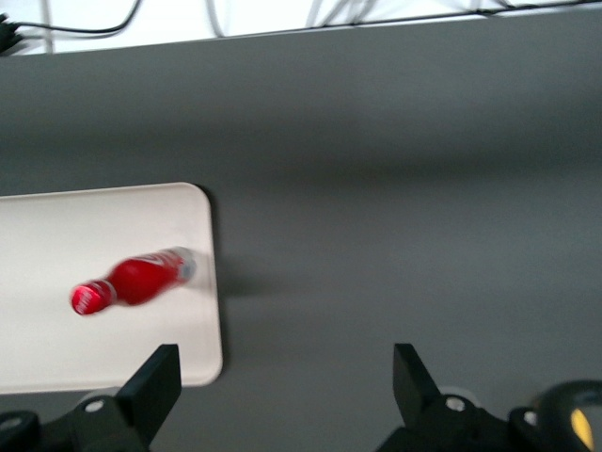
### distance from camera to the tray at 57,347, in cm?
48.4 cm

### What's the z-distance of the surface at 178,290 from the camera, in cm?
47.7 cm

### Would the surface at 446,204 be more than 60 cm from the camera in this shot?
No

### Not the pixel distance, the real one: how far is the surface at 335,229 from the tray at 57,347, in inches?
16.0 in

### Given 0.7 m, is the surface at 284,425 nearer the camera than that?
Yes

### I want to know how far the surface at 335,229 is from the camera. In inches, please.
18.4 in

